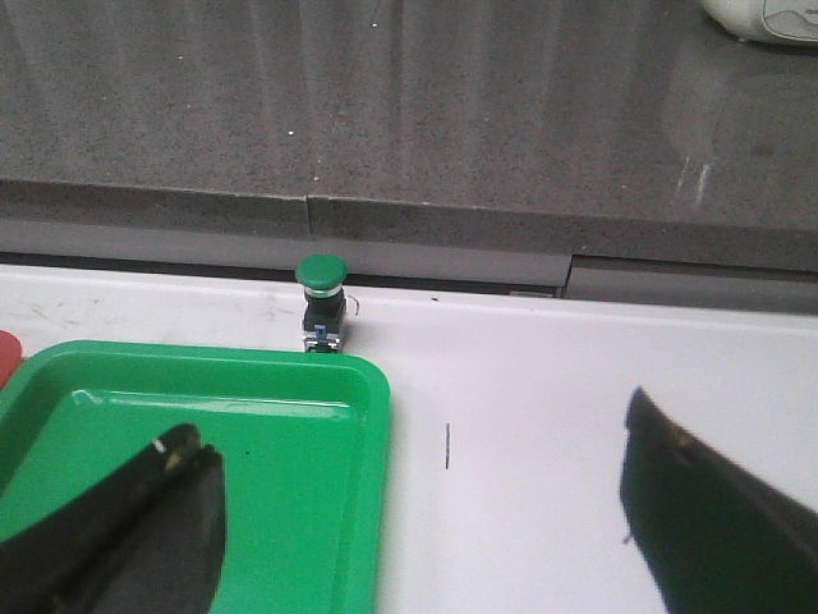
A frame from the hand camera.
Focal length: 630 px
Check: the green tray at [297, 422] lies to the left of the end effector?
Yes.

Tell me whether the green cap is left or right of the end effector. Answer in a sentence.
The answer is left.

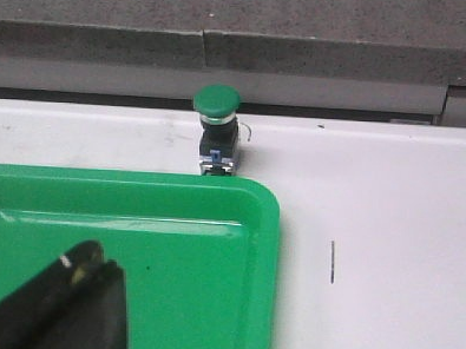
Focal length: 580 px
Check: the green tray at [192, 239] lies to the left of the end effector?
Yes.

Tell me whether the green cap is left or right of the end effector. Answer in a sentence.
The answer is left.

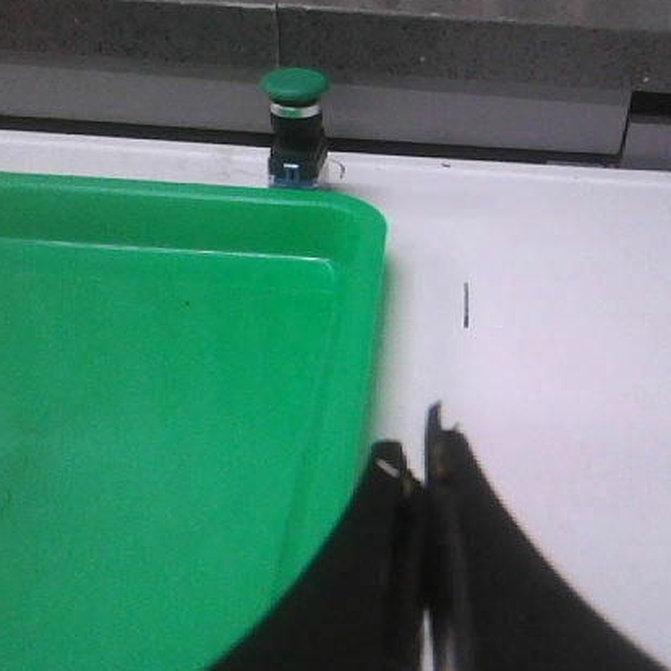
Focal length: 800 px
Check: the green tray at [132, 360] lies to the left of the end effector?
Yes.

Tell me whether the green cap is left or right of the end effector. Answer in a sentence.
The answer is left.

